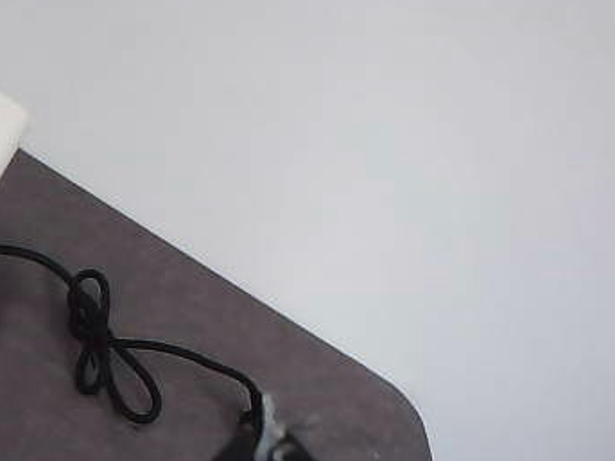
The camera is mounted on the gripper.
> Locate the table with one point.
[2, 458]
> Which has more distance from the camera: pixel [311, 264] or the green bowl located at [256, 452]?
not found
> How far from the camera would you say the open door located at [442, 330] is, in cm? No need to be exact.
open door not found
